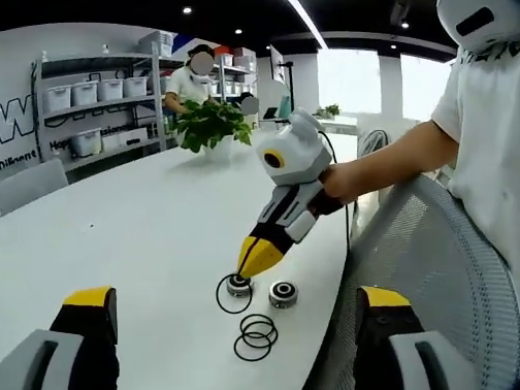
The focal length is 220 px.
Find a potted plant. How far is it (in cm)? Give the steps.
Pixel: (213, 125)
Edges: (176, 131), (250, 131)
Span in the image = 250 - 176 = 74 px
True span ≈ 32.6 cm
Depth = focal length · true span / span in the image = 220 · 32.6 / 74 = 96.9 cm
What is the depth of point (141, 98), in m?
2.198
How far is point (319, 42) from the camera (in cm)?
415.8
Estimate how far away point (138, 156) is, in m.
2.858
